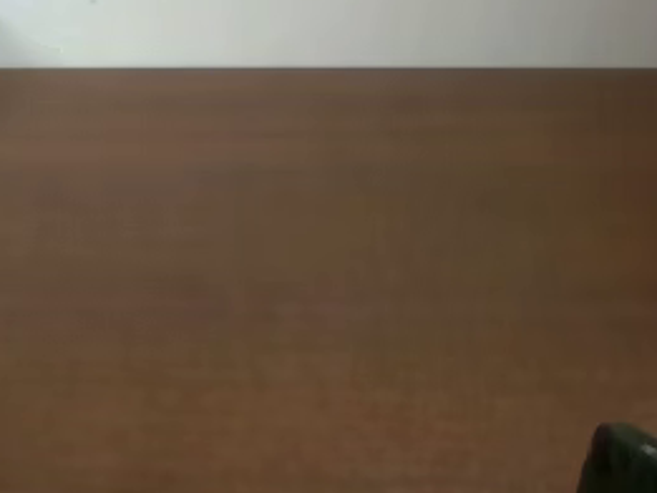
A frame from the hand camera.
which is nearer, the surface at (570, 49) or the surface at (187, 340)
the surface at (187, 340)
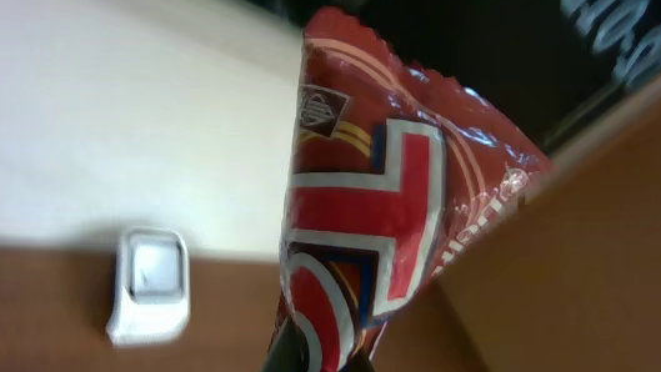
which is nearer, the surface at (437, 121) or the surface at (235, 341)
the surface at (437, 121)
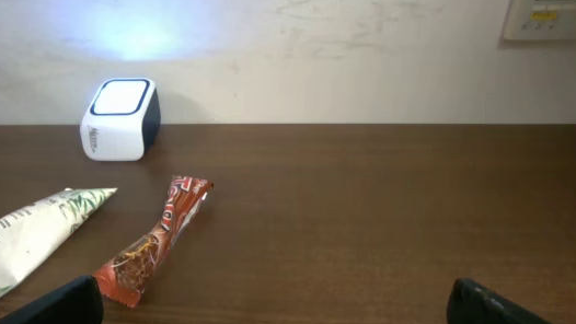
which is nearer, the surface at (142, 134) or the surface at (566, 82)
the surface at (142, 134)
